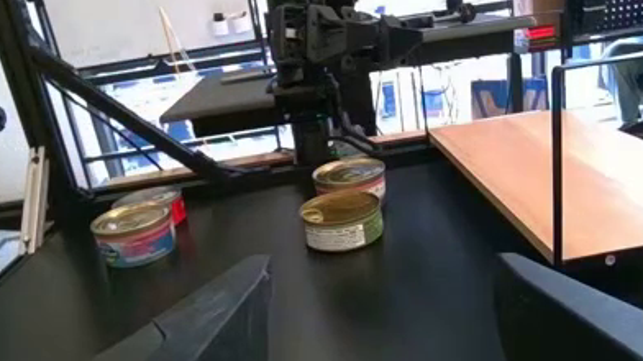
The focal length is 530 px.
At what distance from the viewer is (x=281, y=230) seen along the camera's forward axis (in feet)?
1.99

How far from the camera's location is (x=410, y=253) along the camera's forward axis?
0.51 m

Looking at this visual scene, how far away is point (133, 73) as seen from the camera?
2146 mm

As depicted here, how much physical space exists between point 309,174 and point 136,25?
5.361ft

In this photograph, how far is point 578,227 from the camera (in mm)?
409

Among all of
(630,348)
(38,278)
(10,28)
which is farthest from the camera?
(10,28)

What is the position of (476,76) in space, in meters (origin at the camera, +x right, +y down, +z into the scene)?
(0.732, -0.490, 2.482)

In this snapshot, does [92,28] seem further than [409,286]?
Yes

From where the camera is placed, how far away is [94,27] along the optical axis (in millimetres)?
2088

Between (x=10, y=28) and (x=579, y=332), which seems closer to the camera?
(x=579, y=332)

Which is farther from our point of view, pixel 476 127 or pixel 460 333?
pixel 476 127

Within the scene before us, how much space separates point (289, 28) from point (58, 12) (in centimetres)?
184.2

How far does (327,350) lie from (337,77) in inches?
17.51

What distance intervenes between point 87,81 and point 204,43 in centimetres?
154.1

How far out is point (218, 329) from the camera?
0.237ft

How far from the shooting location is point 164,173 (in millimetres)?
772

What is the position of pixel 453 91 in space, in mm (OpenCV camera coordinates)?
(622, -419, 2477)

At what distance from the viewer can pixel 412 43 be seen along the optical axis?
561mm

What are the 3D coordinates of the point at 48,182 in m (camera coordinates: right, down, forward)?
(-0.367, 0.003, 0.724)

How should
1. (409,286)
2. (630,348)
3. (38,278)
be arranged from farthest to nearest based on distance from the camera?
1. (38,278)
2. (409,286)
3. (630,348)

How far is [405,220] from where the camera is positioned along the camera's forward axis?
22.79 inches

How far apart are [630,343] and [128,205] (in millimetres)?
600

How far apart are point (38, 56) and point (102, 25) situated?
1.56 m
